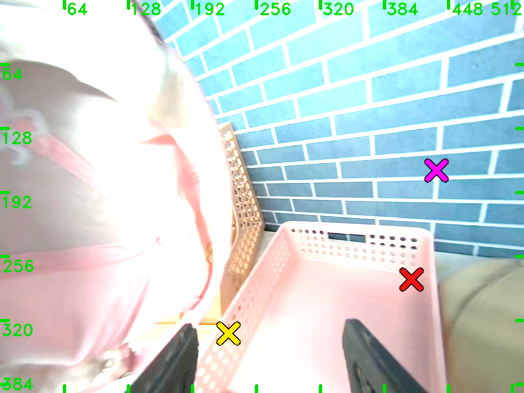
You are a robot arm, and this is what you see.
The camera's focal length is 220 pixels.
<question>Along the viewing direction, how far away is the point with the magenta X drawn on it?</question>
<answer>In this image, the depth of the point with the magenta X drawn on it is roughly 35.2 centimetres.</answer>
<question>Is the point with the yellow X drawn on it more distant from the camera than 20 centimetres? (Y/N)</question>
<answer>Y</answer>
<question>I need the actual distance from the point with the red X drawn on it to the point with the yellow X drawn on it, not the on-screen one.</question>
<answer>The point with the red X drawn on it and the point with the yellow X drawn on it sit about 30.7 centimetres from each other.</answer>
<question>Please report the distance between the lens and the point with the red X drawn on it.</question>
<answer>The distance between the camera and the point with the red X drawn on it comes out to 36.0 centimetres.</answer>
